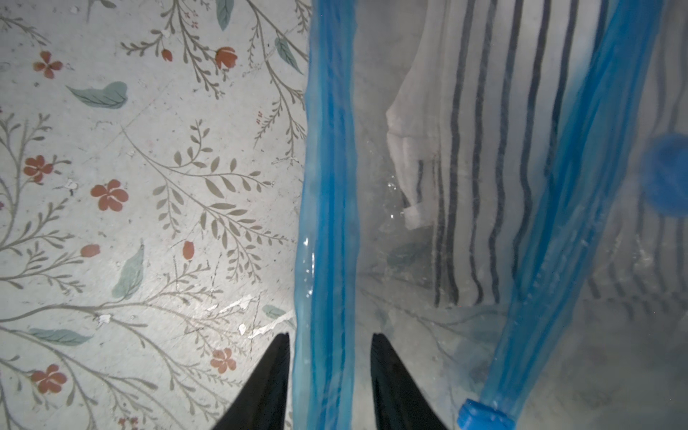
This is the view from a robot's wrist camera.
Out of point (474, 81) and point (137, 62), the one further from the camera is point (474, 81).
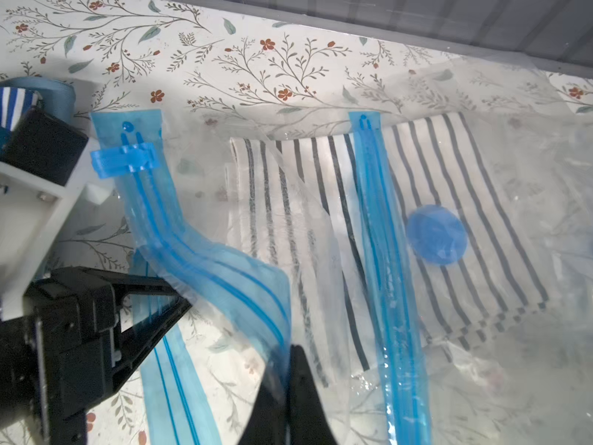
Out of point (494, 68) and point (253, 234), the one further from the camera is point (494, 68).
